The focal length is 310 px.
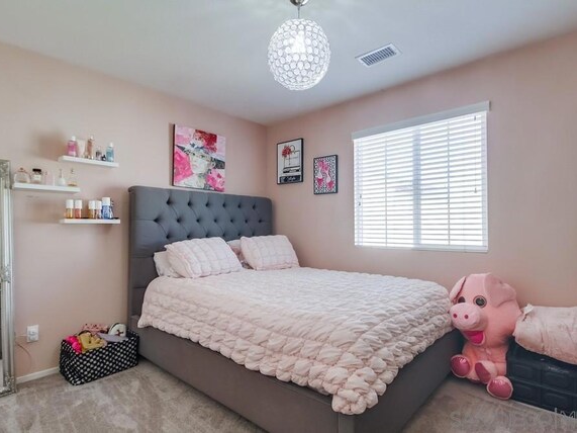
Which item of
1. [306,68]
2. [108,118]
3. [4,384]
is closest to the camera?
[306,68]

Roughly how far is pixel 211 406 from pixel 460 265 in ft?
6.40

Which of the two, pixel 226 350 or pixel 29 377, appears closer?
pixel 226 350

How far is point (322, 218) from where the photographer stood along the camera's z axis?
3.17m

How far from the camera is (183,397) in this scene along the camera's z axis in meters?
1.89

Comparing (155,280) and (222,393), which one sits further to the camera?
(155,280)

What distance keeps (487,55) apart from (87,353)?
11.2 ft

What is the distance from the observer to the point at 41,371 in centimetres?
213

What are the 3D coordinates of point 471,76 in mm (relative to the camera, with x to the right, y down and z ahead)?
(1336, -1024, 2332)

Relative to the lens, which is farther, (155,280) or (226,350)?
(155,280)

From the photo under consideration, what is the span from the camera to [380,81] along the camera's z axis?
102 inches

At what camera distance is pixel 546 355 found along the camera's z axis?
1820mm

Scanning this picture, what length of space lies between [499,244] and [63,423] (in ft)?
9.34

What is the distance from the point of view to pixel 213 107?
10.3 ft

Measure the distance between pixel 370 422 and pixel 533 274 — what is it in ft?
5.21

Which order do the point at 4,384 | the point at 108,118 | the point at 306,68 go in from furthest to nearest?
the point at 108,118
the point at 4,384
the point at 306,68

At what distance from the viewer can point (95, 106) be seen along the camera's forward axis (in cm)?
239

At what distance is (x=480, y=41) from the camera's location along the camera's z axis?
2.07 m

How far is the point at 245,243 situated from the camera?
2892 mm

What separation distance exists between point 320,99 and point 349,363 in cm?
243

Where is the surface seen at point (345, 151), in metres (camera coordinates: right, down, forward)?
(0.54, -0.62, 3.02)

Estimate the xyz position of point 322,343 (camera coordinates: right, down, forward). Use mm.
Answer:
(140, 520, 1295)

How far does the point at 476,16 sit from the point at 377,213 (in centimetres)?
152
